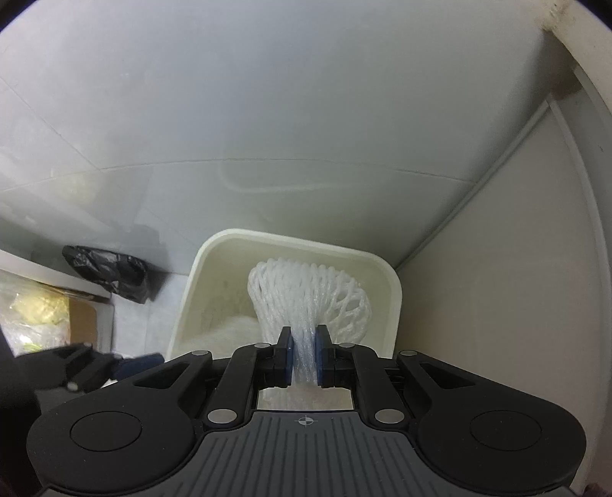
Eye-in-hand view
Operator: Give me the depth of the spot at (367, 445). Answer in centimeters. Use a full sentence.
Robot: The camera sees the spot at (367, 445) at a depth of 4.8 cm.
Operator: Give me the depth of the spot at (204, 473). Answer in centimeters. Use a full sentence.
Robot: The camera sees the spot at (204, 473) at a depth of 3.9 cm.
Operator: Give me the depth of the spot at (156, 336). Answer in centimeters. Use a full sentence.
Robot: The camera sees the spot at (156, 336) at a depth of 81.3 cm.
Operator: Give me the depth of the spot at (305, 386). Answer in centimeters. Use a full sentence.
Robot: The camera sees the spot at (305, 386) at a depth of 12.6 cm.
